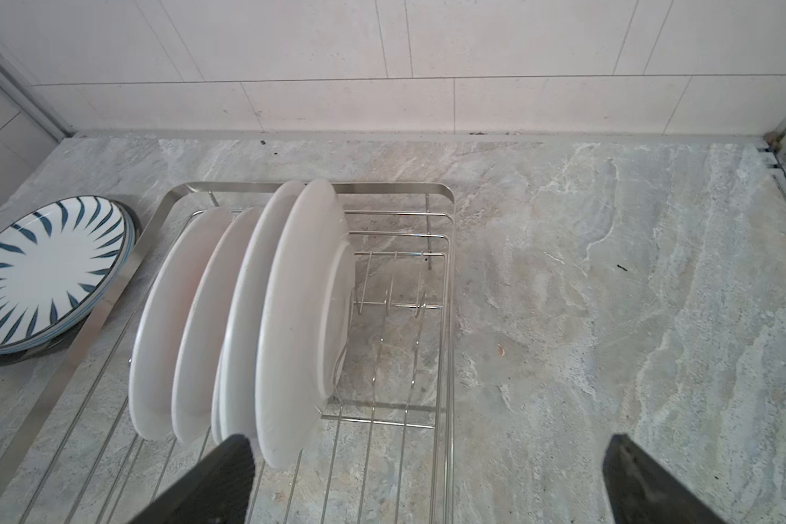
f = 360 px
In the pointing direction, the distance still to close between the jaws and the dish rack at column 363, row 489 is 13 centimeters.
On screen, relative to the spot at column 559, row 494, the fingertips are higher.
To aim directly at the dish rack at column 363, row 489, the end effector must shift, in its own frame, down.
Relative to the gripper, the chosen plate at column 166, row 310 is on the left.
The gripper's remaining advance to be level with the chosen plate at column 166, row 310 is 13 centimeters.
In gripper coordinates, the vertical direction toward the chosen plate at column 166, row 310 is down.
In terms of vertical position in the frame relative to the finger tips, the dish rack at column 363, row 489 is further down.
